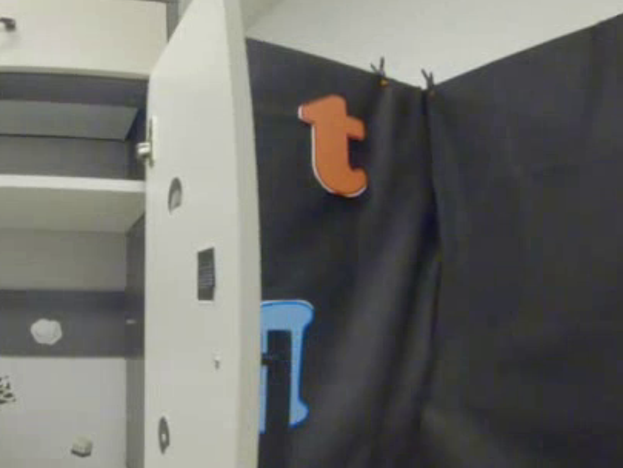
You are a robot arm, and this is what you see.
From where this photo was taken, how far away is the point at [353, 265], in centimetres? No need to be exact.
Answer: It's about 115 centimetres away.
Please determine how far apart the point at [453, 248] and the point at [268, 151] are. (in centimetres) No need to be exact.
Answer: About 56 centimetres.
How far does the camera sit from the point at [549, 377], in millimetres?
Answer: That's 971 millimetres.
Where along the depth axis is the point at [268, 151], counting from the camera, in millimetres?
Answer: 1060 millimetres.
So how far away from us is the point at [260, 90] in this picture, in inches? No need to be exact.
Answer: About 43 inches.
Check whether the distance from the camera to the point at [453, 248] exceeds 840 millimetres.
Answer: Yes.
